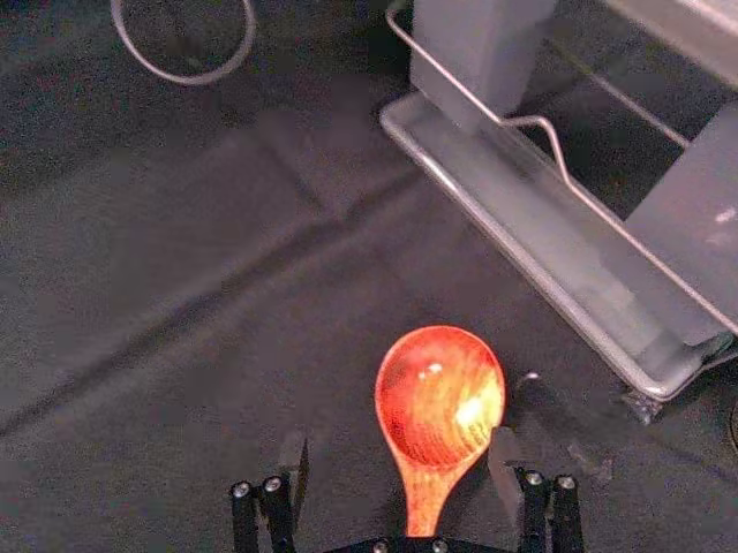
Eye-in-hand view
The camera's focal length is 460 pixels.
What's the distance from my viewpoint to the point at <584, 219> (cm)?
27.4 centimeters

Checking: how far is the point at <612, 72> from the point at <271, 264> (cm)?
29.5 centimeters

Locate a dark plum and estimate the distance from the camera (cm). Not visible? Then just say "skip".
skip

